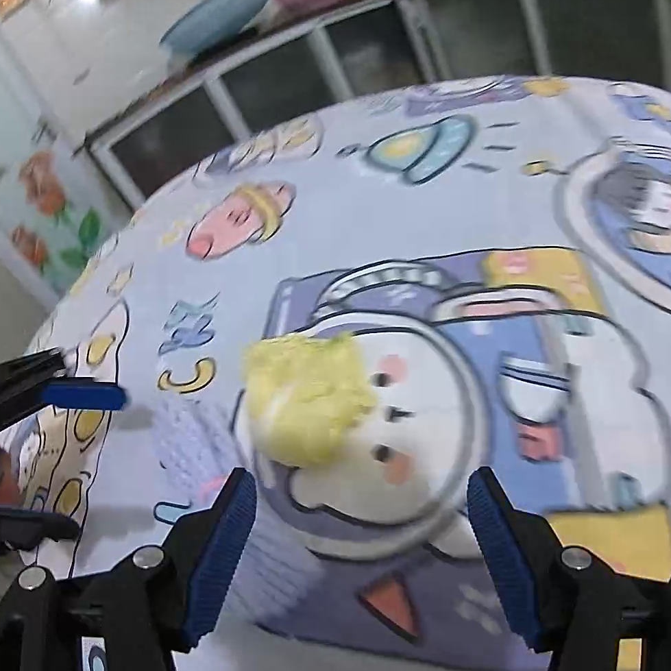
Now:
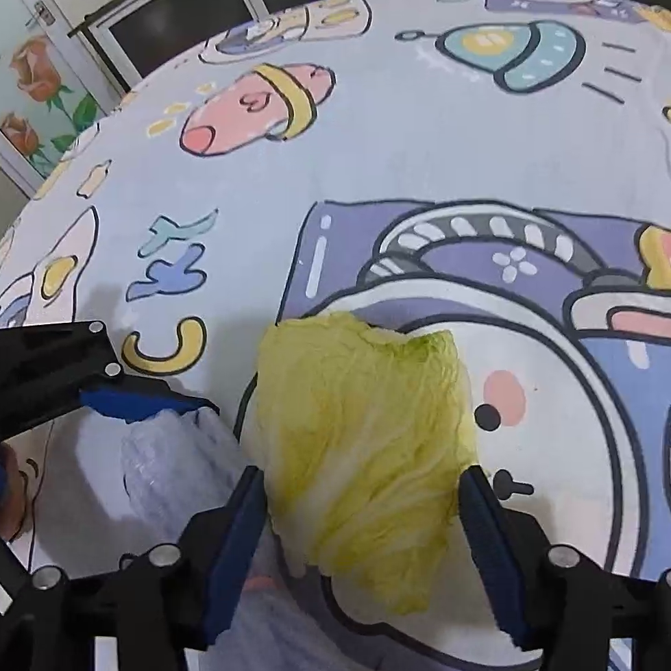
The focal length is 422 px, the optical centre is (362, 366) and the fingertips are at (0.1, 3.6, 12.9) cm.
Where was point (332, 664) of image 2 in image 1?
[283, 542]
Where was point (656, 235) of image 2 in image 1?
[497, 255]
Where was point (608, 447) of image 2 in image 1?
[458, 382]
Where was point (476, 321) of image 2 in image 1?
[376, 331]
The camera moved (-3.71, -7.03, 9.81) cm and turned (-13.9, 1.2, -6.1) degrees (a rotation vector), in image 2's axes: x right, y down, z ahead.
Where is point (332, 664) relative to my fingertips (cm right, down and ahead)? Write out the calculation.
In image 1: (283, 542)
Lens distortion: too large to triangulate
Depth by eye ≈ 11.0 cm
Right of the camera ≈ -1.0 cm
Down from the camera ≈ 9.5 cm
From the fingertips = (right, down, depth) - fingertips = (-1.0, 9.5, 11.0) - (0.1, 3.6, 12.9) = (-1.1, 5.9, -1.9) cm
Between the fingers? no
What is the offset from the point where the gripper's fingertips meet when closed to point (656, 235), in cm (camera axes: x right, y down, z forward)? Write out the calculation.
In image 1: (497, 255)
Lens distortion: too large to triangulate
Depth by eye ≈ 15.6 cm
Right of the camera ≈ 13.9 cm
Down from the camera ≈ -6.2 cm
From the fingertips = (right, down, depth) - fingertips = (13.9, -6.2, 15.6) - (0.1, 3.6, 12.9) = (13.8, -9.8, 2.7) cm
Between the fingers? no
